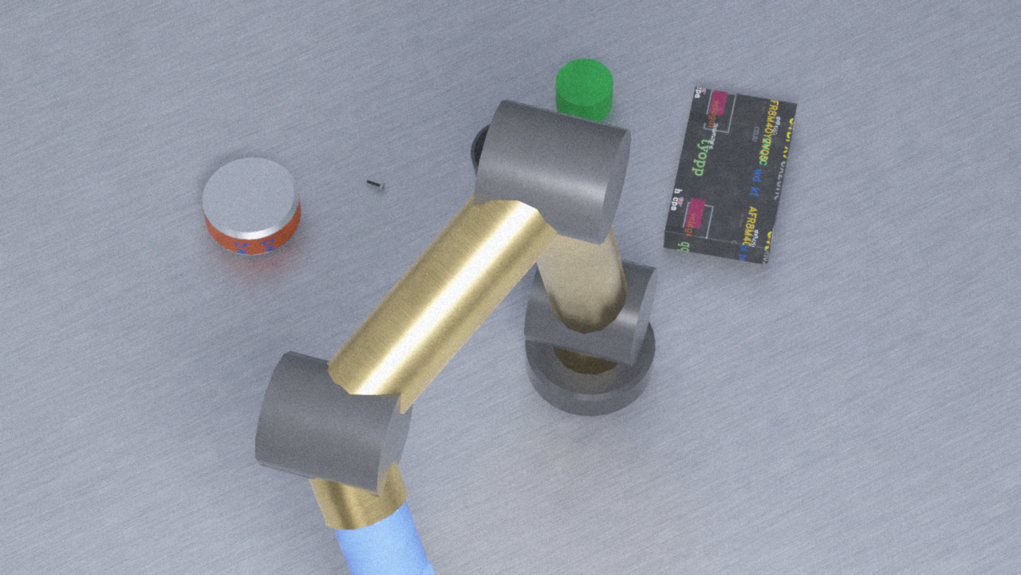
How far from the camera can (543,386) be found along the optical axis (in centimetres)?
257.3

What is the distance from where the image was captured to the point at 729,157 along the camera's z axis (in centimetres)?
268.8

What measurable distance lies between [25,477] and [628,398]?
1.687 feet

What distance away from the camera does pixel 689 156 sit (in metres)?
2.69

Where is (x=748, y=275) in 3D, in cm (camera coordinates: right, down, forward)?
(20.8, -1.0, 265.8)

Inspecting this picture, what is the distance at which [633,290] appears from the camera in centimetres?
248.9

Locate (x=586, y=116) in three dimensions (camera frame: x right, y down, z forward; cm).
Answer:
(6.8, -15.4, 272.9)

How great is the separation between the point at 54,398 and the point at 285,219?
25.3 centimetres

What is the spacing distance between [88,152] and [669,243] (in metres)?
0.53

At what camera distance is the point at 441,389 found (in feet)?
8.54

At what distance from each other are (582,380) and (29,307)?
0.49 metres

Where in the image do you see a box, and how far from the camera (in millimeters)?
(730, 176), 2678 millimeters

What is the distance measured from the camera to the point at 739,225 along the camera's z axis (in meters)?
2.65

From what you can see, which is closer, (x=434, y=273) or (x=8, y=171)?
(x=434, y=273)

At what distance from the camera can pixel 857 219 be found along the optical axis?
268.7 centimetres

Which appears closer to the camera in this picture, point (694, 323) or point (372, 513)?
point (372, 513)

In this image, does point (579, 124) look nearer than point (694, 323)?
Yes

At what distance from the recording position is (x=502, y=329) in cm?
263.3
